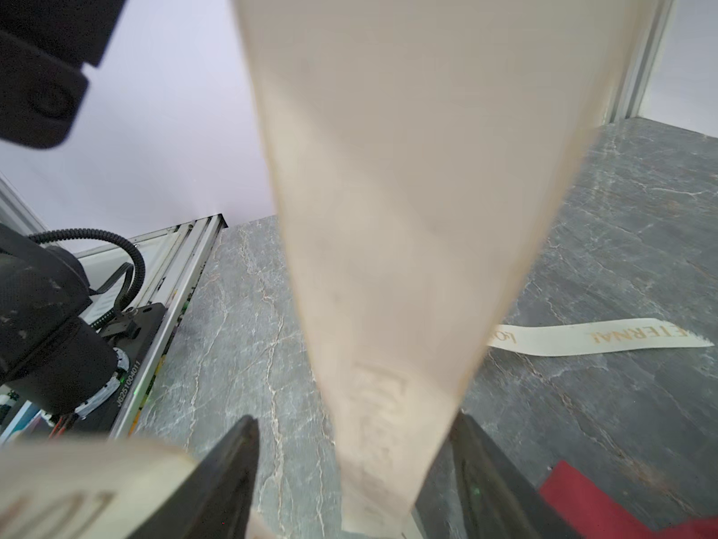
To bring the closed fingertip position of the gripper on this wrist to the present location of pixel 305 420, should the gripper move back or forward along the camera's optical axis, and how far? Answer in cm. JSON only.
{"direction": "forward", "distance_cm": 13.3}

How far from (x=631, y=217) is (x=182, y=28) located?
58.8 cm

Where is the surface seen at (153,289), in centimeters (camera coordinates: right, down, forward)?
(-27.9, 2.4, 40.5)

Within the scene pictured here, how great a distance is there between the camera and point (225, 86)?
1.435ft

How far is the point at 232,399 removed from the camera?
255 mm

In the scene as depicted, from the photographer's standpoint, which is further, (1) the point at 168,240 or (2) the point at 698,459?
(1) the point at 168,240

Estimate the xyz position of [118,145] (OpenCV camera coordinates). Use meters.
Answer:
(-0.380, -0.184, 0.465)

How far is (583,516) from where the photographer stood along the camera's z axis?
0.441 ft

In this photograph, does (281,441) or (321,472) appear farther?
(281,441)

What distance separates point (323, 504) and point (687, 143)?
1.906 ft

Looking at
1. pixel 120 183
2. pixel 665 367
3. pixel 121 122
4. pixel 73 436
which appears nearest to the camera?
pixel 665 367

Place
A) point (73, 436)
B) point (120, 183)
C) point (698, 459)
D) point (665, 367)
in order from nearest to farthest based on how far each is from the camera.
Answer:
1. point (698, 459)
2. point (665, 367)
3. point (73, 436)
4. point (120, 183)

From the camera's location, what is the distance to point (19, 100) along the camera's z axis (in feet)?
0.199

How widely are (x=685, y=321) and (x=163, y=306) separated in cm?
49.5

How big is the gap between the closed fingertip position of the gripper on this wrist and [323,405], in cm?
15.1

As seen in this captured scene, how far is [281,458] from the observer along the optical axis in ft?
0.700

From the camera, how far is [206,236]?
1.601 feet

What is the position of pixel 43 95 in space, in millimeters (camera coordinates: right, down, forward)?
(-68, -35, 63)

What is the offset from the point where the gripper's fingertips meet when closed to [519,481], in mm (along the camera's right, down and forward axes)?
(38, -3, -27)

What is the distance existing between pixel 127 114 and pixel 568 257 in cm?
60.8

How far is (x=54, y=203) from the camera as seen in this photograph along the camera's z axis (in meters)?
0.500

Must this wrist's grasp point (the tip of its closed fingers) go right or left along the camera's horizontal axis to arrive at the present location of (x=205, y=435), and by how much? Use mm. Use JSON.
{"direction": "left", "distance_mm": 117}

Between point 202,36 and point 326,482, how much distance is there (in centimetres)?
51.3

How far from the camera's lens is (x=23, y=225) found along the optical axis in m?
0.494

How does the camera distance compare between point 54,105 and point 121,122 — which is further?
point 121,122

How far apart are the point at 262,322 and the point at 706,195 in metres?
0.482

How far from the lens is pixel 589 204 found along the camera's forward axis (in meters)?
0.349
